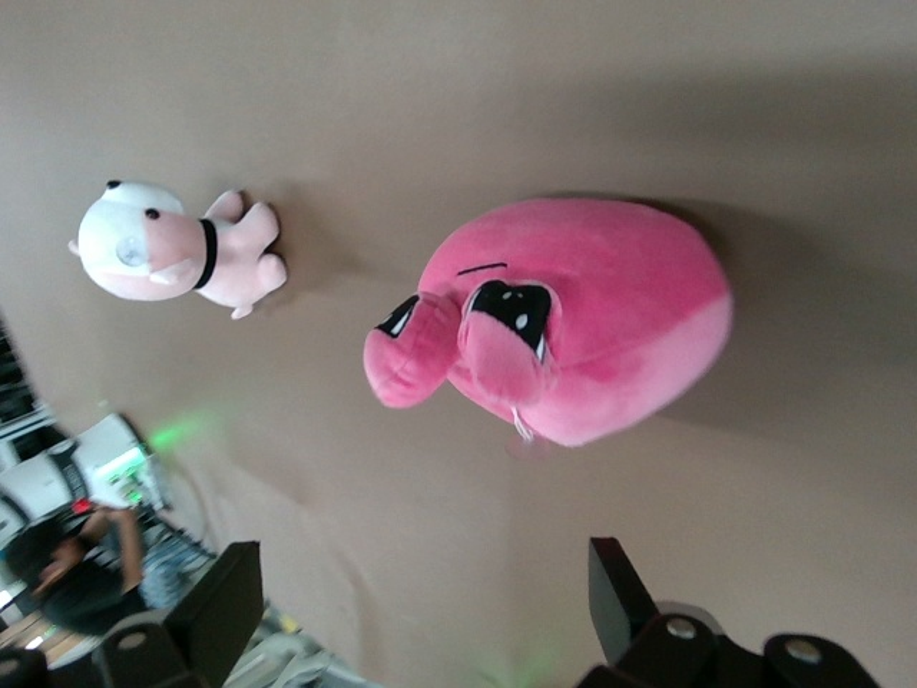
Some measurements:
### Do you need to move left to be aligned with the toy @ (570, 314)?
No.

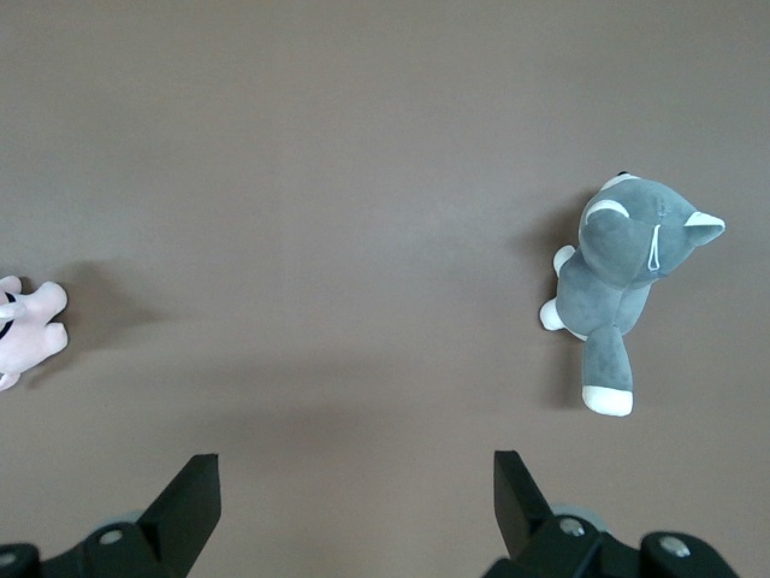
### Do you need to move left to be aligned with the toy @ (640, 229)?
No.

